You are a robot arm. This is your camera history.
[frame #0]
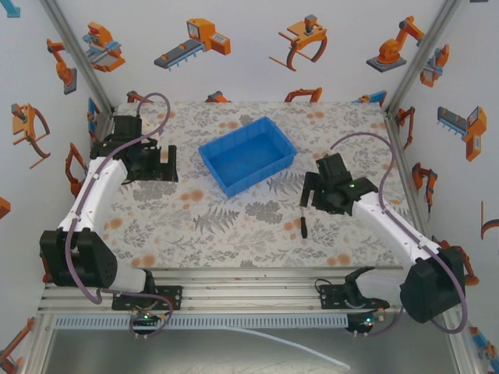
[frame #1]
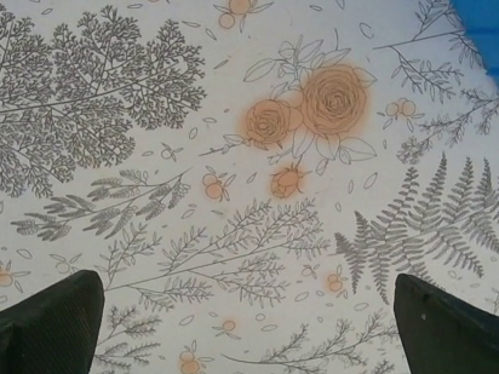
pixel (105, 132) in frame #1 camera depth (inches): 10.9
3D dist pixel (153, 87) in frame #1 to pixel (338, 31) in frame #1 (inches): 4.4
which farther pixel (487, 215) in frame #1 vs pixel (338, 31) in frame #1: pixel (487, 215) in frame #1
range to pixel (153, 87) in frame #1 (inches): 10.8
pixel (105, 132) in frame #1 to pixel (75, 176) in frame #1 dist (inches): 1.3
